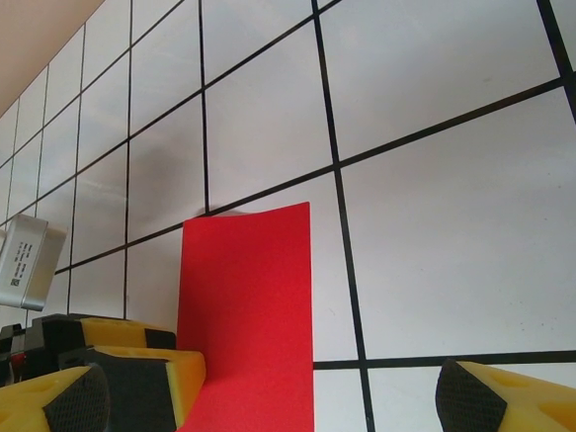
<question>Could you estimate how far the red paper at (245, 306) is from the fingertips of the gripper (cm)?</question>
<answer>The red paper at (245, 306) lies roughly 14 centimeters from the fingertips.</answer>
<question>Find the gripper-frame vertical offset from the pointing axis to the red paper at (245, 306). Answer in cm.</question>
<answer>The up/down offset of the red paper at (245, 306) from the tool axis, in the tool frame, is 7 centimeters down.</answer>
